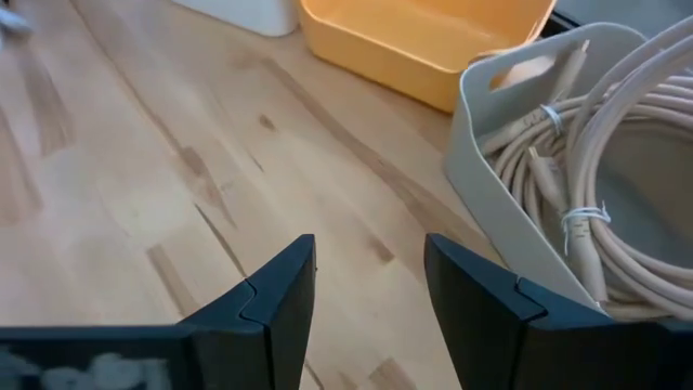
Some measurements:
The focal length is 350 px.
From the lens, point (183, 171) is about 0.27 metres away.
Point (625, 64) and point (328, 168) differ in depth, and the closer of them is point (625, 64).
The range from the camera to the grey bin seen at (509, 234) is 0.21 metres.
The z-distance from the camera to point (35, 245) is 0.24 metres.
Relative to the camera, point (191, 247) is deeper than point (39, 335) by 0.21 metres.
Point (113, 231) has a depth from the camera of 0.25 metres.
